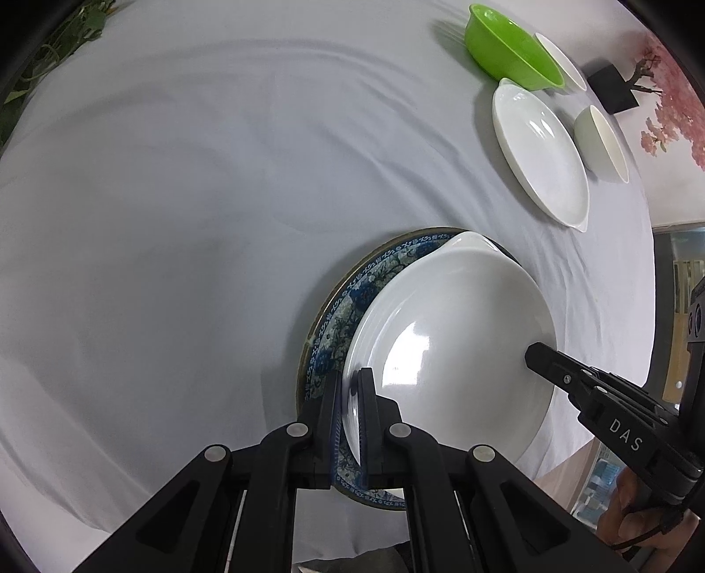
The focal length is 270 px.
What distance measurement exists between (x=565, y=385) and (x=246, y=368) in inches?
7.39

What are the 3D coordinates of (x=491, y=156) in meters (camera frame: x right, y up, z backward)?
(0.103, 0.113, -0.163)

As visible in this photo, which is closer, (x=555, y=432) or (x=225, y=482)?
(x=225, y=482)

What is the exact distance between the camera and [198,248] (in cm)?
11.7

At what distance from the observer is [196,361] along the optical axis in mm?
118

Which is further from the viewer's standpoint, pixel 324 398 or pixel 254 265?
pixel 254 265

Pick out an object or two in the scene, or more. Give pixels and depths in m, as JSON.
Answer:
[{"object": "blue patterned plate", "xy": [339, 318], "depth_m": 0.129}]

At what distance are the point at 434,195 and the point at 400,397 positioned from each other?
119 millimetres

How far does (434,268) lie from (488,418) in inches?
4.32

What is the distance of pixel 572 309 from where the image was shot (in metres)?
0.194

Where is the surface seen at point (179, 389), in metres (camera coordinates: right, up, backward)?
(-0.091, -0.044, -0.115)

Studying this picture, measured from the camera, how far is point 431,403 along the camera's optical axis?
0.482 ft

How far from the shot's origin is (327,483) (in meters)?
0.065

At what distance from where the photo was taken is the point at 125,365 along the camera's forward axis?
0.106 metres

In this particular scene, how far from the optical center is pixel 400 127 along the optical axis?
0.143 meters

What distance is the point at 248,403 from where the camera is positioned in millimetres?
125

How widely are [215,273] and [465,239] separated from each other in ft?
0.440

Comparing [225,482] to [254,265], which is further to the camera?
[254,265]
